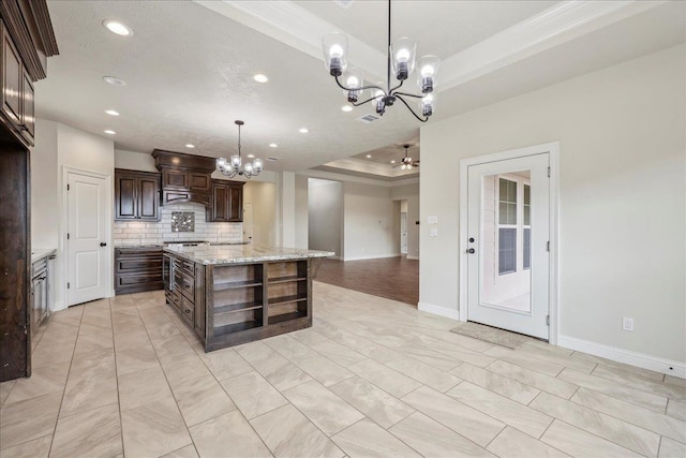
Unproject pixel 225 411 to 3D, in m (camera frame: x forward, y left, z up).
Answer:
(2.05, 0.79, -1.22)

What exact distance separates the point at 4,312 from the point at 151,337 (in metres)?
1.27

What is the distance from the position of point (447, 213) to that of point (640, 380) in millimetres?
2492

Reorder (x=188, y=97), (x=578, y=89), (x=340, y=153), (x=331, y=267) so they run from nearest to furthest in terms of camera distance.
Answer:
(x=578, y=89)
(x=188, y=97)
(x=340, y=153)
(x=331, y=267)

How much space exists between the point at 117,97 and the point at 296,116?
2137 mm

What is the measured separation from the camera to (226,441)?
5.79 feet

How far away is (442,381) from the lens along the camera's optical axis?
246cm

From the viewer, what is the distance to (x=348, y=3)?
2.54m

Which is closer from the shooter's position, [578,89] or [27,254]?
[27,254]

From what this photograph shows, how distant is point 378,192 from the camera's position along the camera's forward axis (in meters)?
11.9

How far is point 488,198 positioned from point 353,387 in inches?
112

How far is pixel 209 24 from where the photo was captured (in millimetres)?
2344

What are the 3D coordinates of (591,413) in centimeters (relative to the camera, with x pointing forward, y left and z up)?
(205, -166, -123)

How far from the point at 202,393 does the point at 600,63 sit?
4.45 m

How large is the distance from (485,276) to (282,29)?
3503 mm

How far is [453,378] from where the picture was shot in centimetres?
252

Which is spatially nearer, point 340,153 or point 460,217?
point 460,217

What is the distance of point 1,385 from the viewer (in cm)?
239

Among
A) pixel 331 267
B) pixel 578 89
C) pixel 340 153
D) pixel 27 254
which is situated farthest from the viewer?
pixel 331 267

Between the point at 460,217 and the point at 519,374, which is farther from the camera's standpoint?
the point at 460,217

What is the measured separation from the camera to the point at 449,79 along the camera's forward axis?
3318mm

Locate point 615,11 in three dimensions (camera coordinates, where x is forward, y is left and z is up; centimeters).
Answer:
(229, -204, 163)

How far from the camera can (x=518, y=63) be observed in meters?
2.87
